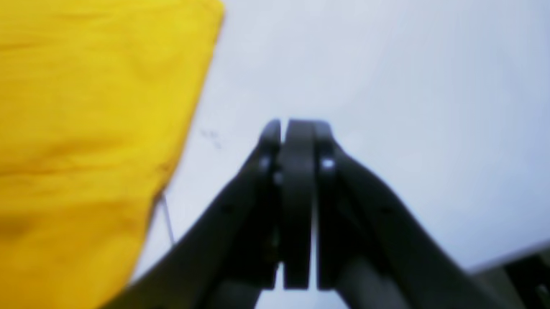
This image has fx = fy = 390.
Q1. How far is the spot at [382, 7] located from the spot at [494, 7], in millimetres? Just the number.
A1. 100

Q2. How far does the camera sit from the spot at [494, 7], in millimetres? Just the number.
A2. 326

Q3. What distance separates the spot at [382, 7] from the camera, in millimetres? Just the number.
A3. 315

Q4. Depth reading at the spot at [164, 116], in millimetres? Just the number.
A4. 251

